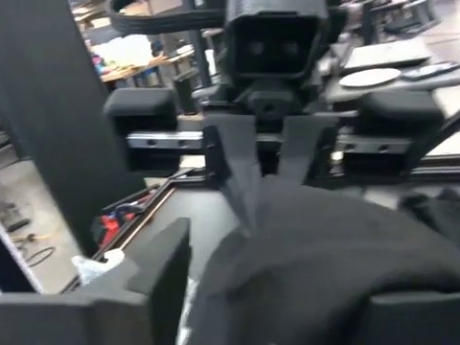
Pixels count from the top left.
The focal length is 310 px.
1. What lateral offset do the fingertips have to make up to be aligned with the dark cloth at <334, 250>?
Right 2.0 cm
